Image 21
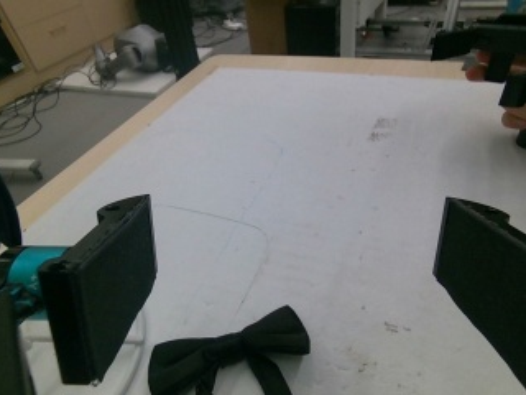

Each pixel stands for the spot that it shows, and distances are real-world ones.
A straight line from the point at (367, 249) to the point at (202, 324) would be 13.6 cm long.
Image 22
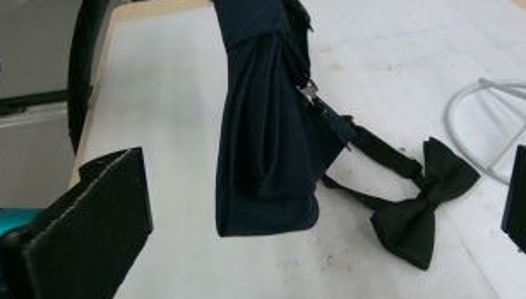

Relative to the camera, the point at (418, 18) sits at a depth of 44.4 cm.
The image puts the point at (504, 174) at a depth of 26.7 cm.
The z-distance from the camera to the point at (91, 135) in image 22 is 34.6 cm.
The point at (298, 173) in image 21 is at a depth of 36.1 cm.
